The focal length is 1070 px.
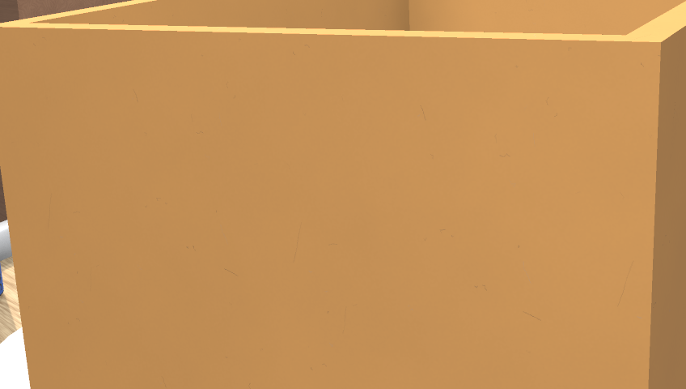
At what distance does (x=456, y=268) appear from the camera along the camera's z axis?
26.8 centimetres

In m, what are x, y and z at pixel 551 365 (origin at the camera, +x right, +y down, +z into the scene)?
(0.051, 0.042, 0.262)

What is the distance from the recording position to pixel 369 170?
27.2cm

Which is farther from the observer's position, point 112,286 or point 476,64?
point 112,286

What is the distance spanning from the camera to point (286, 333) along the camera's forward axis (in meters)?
0.298

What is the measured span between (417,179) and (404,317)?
0.124 feet

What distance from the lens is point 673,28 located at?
0.249m

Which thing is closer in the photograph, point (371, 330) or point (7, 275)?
point (371, 330)

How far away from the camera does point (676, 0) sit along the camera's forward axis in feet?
1.658

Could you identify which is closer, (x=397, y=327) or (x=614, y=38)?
(x=614, y=38)

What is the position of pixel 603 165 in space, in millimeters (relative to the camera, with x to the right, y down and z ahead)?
(59, -7, 243)

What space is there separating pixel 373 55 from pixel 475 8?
303 mm

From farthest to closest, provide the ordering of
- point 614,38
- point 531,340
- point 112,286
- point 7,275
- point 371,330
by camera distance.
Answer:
point 7,275, point 112,286, point 371,330, point 531,340, point 614,38

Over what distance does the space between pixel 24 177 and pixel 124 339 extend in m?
0.059

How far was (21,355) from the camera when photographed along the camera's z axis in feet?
1.919

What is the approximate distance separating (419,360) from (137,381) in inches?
3.86

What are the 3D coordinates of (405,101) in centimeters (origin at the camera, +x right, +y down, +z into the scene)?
(1.5, -2.3, 26.2)

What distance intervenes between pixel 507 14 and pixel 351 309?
299mm

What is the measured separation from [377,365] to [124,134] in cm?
9.7

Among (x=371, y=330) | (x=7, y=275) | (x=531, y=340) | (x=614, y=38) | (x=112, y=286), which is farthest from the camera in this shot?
(x=7, y=275)

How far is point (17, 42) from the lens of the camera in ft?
1.037

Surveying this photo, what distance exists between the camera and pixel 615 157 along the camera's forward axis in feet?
0.791

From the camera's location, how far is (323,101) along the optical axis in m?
0.273
